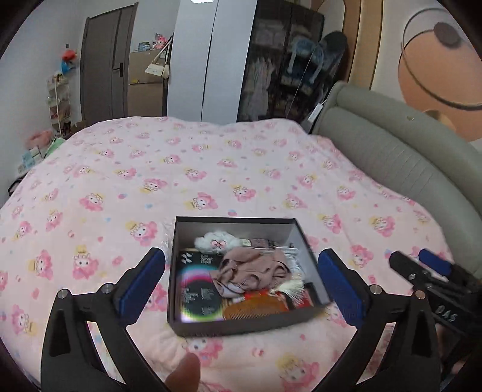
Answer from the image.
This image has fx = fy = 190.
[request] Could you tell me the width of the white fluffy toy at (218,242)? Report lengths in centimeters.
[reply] 5.0
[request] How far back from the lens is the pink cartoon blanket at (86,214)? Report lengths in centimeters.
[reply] 41.0
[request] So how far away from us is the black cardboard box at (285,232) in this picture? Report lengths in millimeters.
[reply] 476
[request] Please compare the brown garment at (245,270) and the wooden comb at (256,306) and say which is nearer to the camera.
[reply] wooden comb
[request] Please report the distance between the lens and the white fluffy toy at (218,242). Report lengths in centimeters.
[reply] 40.0
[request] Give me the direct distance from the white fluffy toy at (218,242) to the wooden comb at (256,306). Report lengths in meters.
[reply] 0.162
